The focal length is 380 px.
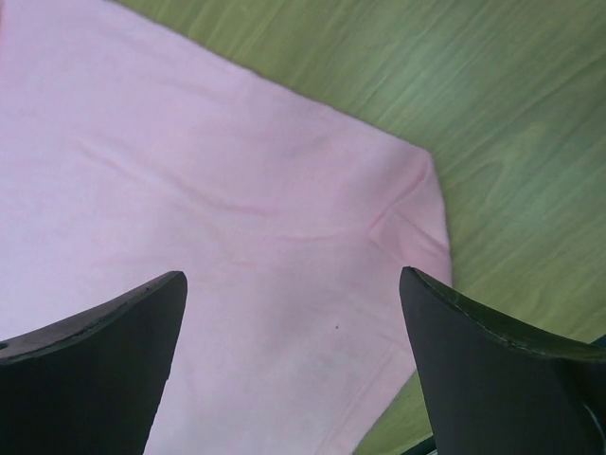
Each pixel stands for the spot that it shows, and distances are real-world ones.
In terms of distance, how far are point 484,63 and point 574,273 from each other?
132mm

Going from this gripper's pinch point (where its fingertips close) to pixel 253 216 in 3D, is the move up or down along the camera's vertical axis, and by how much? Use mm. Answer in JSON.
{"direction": "up", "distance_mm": 29}

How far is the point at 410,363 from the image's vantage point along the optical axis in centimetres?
25.6

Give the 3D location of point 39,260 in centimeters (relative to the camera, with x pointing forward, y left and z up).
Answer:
(33.8, 24.3, -2.7)

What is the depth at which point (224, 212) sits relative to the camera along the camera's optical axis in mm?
274

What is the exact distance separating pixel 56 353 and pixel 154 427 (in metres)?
0.319

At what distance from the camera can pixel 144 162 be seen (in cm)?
28.5

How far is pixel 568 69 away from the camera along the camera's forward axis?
19.6cm

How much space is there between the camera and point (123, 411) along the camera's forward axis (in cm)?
9.8

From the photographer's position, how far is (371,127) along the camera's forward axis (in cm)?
23.2

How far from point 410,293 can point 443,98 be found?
13.5 centimetres

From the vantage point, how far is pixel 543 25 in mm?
195

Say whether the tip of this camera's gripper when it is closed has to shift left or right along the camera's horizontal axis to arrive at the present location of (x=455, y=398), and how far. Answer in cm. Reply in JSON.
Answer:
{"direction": "right", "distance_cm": 4.4}

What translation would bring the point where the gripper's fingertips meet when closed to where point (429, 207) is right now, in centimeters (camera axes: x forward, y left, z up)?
(8.3, -8.2, 3.3)

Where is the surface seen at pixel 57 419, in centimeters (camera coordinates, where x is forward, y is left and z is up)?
(7.3, 4.9, -3.7)

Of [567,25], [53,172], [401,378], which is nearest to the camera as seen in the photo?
[567,25]

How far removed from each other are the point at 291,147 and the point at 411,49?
0.305ft

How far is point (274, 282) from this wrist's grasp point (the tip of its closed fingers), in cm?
12.6

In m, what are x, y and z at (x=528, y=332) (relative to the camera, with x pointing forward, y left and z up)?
(0.083, -0.050, -0.023)

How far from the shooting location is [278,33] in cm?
23.7

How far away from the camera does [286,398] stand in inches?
11.43

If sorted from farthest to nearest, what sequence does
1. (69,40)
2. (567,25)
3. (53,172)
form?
(53,172) → (69,40) → (567,25)

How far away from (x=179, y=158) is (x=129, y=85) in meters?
0.066

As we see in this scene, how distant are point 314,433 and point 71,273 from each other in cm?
25.0

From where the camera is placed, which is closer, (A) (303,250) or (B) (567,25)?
(B) (567,25)

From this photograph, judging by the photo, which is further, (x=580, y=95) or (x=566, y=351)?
(x=580, y=95)

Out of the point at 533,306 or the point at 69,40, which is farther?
the point at 69,40
